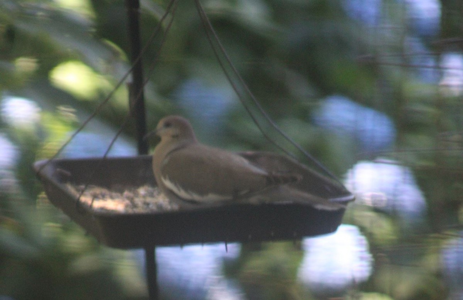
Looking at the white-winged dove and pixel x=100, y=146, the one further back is pixel x=100, y=146.
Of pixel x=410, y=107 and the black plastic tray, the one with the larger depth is pixel x=410, y=107.
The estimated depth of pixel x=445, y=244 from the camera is 1.96 metres.
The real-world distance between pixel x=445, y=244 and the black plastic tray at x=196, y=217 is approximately 0.81 metres.
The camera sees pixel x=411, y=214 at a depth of 2.04 metres.
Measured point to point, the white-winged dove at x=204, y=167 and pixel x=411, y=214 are 0.78 metres apart.
